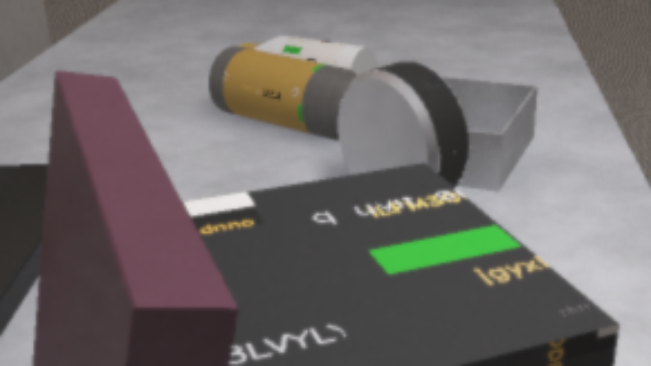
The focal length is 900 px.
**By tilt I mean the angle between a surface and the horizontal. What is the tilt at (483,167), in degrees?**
90 degrees

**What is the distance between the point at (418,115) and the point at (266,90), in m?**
0.19 metres

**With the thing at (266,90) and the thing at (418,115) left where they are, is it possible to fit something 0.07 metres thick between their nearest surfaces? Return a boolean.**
false

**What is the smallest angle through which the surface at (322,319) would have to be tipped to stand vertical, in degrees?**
90 degrees

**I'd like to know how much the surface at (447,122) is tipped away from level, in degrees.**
64 degrees

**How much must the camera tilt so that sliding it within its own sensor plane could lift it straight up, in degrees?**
23 degrees

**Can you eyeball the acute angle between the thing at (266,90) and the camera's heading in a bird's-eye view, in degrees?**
50 degrees

